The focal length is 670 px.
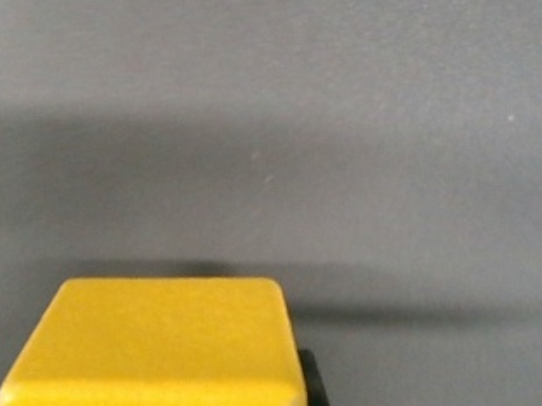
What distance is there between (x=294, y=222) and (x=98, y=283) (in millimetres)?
55

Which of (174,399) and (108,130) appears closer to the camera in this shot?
(174,399)

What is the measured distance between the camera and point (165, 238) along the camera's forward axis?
7.02 inches

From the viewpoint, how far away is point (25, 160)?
17.2 cm

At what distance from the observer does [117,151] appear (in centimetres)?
17.2

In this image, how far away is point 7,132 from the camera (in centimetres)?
17.0

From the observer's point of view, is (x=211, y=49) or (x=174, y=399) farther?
(x=211, y=49)

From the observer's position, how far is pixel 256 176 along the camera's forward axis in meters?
0.175

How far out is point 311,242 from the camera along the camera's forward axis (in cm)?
17.9

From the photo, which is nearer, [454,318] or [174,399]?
[174,399]

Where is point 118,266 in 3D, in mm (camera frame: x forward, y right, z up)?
(180, -41, -17)

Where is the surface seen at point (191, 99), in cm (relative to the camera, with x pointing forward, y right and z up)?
(17.0, -2.0, 2.6)

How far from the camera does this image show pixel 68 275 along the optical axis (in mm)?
180

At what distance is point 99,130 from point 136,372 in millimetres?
80

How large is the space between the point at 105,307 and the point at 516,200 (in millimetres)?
108

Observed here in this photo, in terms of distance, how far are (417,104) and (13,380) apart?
0.115 metres

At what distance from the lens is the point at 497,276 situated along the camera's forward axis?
18.4cm

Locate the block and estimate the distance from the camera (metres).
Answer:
(155,389), 0.106 metres
